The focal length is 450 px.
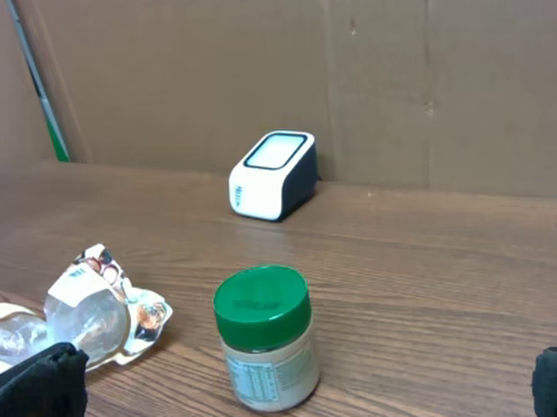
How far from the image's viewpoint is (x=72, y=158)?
1077 mm

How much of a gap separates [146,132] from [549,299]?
0.75 meters

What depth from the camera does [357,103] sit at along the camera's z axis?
24.93 inches

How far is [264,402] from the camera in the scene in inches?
12.33

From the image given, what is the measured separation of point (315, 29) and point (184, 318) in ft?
1.40

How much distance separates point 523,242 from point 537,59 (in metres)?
0.22

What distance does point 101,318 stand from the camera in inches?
15.50

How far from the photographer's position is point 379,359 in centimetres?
34.9

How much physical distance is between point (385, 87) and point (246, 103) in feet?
0.79

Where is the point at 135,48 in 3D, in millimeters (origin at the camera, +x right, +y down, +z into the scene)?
(-253, -286, 821)

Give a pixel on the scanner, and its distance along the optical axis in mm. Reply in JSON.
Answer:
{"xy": [273, 176], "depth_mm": 588}

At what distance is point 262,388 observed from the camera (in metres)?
0.31

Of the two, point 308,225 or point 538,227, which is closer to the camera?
point 538,227

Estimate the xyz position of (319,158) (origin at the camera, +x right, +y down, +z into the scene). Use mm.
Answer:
(66, -78, 703)

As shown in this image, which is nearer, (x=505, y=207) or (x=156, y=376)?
(x=156, y=376)

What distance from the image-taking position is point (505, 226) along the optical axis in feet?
1.65

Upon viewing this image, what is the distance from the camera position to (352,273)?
1.530 ft

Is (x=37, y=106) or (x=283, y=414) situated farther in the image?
(x=37, y=106)

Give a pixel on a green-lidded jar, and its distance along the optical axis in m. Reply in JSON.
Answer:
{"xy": [265, 337], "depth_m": 0.290}
